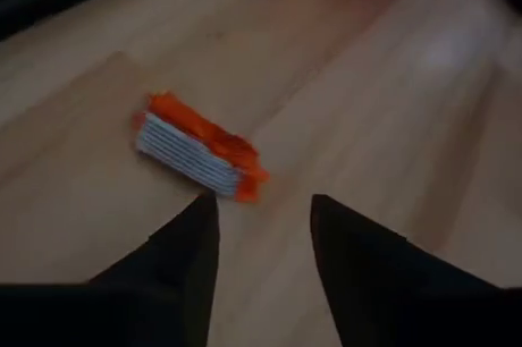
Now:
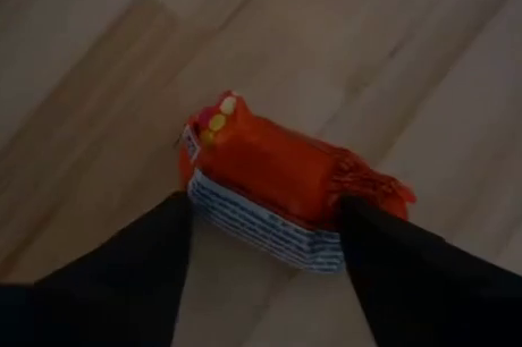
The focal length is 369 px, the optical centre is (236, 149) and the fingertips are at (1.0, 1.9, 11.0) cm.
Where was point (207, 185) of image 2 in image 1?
[153, 120]
